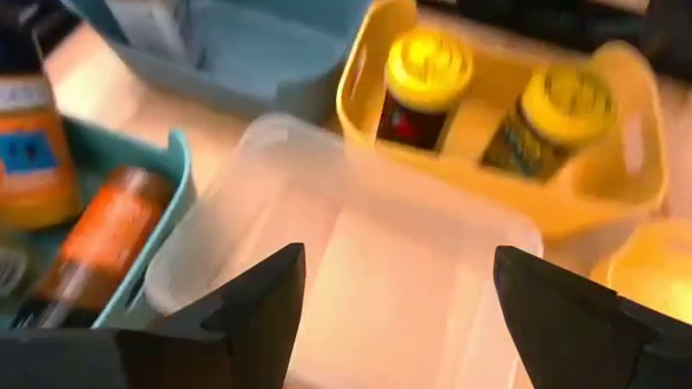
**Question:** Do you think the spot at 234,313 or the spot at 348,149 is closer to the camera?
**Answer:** the spot at 234,313

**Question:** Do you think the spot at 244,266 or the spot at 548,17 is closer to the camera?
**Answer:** the spot at 244,266

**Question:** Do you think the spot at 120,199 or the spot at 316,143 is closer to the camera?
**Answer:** the spot at 120,199

